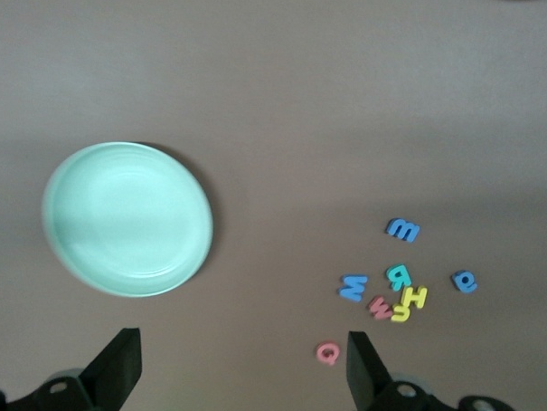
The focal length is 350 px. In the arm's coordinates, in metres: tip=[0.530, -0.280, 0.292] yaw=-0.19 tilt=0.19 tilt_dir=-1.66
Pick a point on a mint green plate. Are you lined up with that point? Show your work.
Mint green plate: pixel (128, 215)
Going straight down, the gripper lands at: (254, 201)
Gap right in the picture ≈ -0.160 m
Gap up in the picture ≈ -0.015 m
Picture right, in the arm's axes = (cos(yaw), sin(yaw)) = (cos(-0.19), sin(-0.19)) = (0.982, -0.189)
Picture up, in the arm's axes = (-sin(yaw), cos(yaw)) = (0.189, 0.982)
Move = gap right * picture right + gap up * picture up = -0.160 * (0.982, -0.189) + (-0.015) * (0.189, 0.982) = (-0.160, 0.016) m
New position = tip + move = (0.530, -0.280) + (-0.160, 0.016) = (0.370, -0.264) m
Length of the move = sqrt((-0.160)^2 + 0.016^2) = 0.161 m
Lined up (within 0.02 m)? 0.161 >= 0.02, so no
